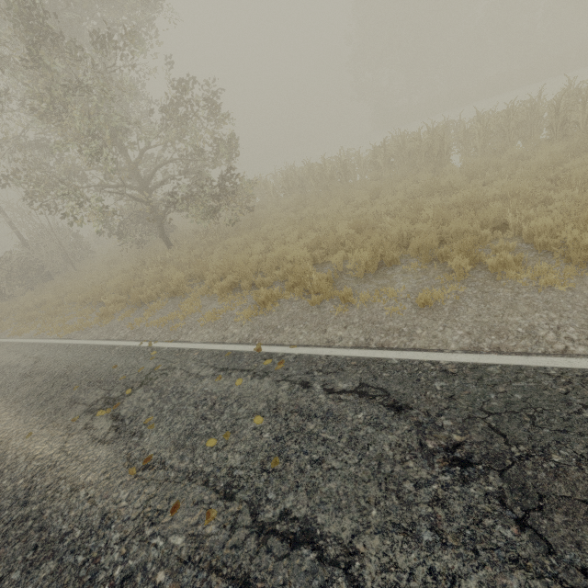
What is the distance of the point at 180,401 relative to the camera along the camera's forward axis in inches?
189

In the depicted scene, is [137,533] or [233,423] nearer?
[137,533]

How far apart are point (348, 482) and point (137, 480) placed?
2694 mm

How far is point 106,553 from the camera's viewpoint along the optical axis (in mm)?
3055

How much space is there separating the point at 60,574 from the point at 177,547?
4.41 feet

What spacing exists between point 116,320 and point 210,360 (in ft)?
20.2

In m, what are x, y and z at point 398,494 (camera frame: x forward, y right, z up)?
(2.65, 0.94, -1.81)

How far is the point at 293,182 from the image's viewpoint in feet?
56.1

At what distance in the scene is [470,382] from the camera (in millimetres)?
3412

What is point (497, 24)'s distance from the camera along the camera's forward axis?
29.9m

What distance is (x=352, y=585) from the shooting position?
2229 millimetres

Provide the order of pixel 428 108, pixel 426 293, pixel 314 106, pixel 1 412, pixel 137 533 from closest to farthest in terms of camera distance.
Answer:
pixel 137 533 → pixel 426 293 → pixel 1 412 → pixel 428 108 → pixel 314 106

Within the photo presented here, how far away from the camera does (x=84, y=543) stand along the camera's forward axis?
3.23 m

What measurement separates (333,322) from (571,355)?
3.30 metres

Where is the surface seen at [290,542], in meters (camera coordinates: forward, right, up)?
(2.60, -0.03, -2.20)

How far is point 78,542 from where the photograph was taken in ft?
10.7

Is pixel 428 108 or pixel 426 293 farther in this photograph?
pixel 428 108

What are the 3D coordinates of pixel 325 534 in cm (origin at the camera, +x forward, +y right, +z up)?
(256, 28, -210)

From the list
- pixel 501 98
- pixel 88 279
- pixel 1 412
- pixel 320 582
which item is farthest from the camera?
pixel 501 98

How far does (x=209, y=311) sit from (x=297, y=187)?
11.9m

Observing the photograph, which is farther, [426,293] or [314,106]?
[314,106]

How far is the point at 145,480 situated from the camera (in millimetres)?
3666
